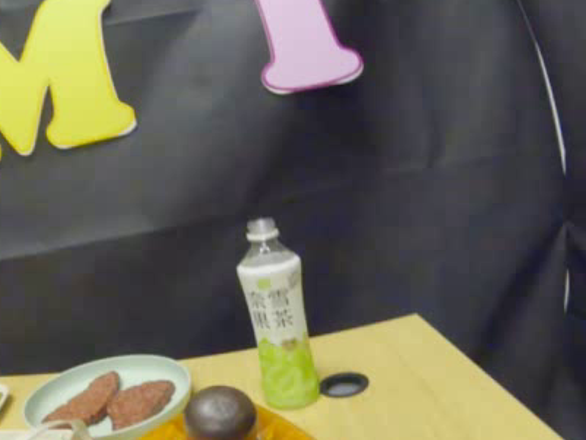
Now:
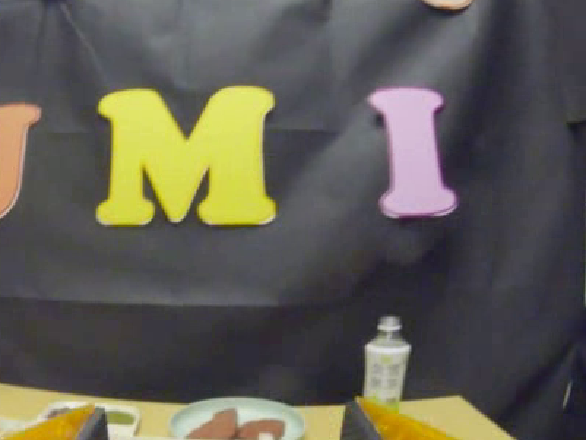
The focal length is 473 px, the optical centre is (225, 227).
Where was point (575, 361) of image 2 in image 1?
[567, 247]
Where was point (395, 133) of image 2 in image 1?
out of view
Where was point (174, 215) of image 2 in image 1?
[23, 148]
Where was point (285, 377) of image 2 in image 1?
[192, 317]
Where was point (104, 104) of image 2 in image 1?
out of view
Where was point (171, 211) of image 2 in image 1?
[19, 144]
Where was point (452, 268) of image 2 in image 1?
[379, 147]
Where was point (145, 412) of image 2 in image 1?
[15, 390]
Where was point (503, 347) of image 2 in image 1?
[466, 239]
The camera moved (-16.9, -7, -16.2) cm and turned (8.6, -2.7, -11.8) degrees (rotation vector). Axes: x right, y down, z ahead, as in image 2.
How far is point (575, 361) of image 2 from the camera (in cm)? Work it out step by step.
Same point in image 1: (567, 247)
Lens distortion: too large to triangulate
Depth by eye ≈ 80.1 cm
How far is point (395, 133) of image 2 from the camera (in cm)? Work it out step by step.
Same point in image 1: out of view, so can't triangulate
Depth by eye ≈ 87.6 cm
